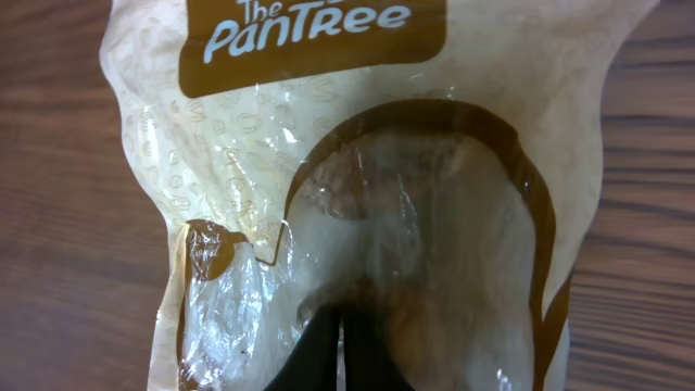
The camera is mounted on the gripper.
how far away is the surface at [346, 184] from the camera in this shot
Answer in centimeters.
10 centimeters

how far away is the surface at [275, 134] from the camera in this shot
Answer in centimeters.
10 centimeters

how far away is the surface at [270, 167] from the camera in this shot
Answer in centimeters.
10 centimeters

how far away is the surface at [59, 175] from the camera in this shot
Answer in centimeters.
15 centimeters

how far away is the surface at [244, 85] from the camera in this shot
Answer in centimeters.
10 centimeters

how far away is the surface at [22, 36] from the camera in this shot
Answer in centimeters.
14 centimeters

